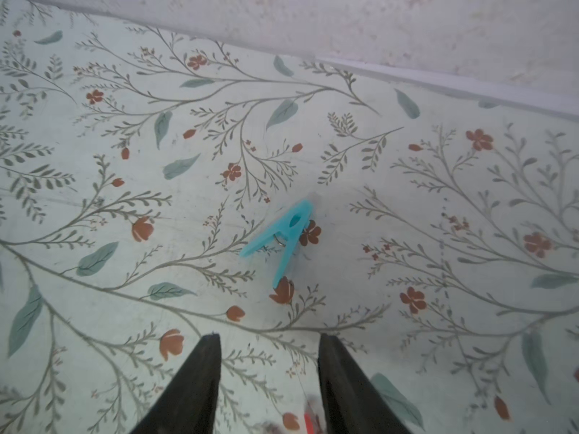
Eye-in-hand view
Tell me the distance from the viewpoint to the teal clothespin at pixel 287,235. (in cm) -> 15.6 cm
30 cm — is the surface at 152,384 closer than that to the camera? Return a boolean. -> true
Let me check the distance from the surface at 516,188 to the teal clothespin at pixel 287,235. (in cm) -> 16.6 cm
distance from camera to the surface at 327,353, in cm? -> 9.3 cm
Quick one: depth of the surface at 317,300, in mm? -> 157 mm
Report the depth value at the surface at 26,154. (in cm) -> 17.8 cm
